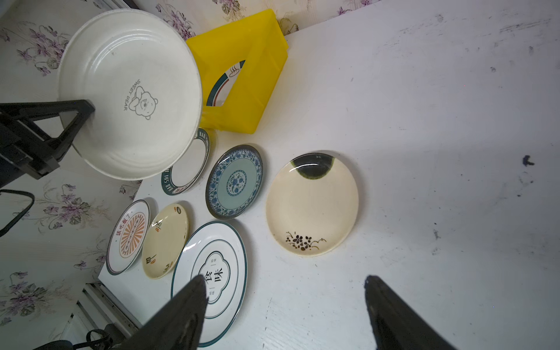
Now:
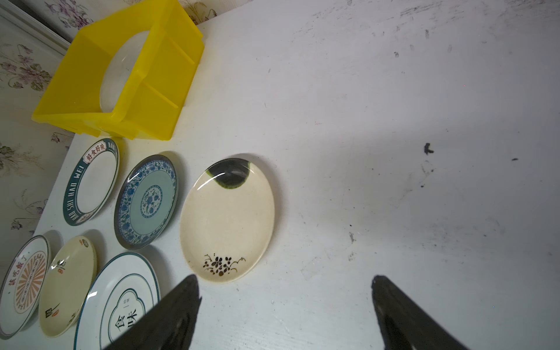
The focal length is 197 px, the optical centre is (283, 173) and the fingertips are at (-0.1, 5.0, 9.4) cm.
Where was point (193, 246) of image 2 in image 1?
[276, 223]
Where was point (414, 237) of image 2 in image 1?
[507, 243]
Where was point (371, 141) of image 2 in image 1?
[460, 149]
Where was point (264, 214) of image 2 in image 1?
[345, 204]
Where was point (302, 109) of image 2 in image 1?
[385, 115]
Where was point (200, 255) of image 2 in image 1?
[282, 231]
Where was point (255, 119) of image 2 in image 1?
[337, 121]
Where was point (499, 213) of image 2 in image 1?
out of view
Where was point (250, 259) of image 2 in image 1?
[331, 241]
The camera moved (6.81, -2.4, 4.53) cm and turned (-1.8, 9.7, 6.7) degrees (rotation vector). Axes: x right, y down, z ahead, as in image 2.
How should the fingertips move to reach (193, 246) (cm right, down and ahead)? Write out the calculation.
In image 1: (276, 223)
Lens distortion: small
With the camera's turn undone = (276, 223) rotated by (1.8, -9.7, -6.7) degrees = (248, 220)
Shift in x = 248 − 193 = 55 px
Pixels from centre = 248 − 283 = -35 px
Depth = (focal length × move right − pixels from centre × move ahead) / shift = (197 × 6.81 − (-35) × 4.53) / 55 = (1341.57 − (-158.55)) / 55 = 1500.12 / 55 = 27.3 cm
Right of the camera ≈ -12.5 cm
Down from the camera ≈ 9.5 cm
From the fingertips = (right, down, depth) − fingertips = (-12.5, 9.5, 27.3) − (-0.1, 5.0, 9.4) = (-12.4, 4.5, 17.9) cm
Between the fingers? no
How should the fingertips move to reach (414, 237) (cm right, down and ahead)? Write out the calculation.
In image 1: (507, 243)
Lens distortion: small
With the camera's turn undone = (507, 243) rotated by (1.8, -9.7, -6.7) degrees = (446, 206)
Shift in x = 446 − 414 = 32 px
Pixels from centre = 446 − 283 = 163 px
Depth = (focal length × move right − pixels from centre × move ahead) / shift = (197 × 6.81 − 163 × 4.53) / 32 = (1341.57 − 738.39) / 32 = 603.18 / 32 = 18.8 cm
Right of the camera ≈ 12.5 cm
Down from the camera ≈ 5.8 cm
From the fingertips = (right, down, depth) − fingertips = (12.5, 5.8, 18.8) − (-0.1, 5.0, 9.4) = (12.6, 0.8, 9.4) cm
Between the fingers? no
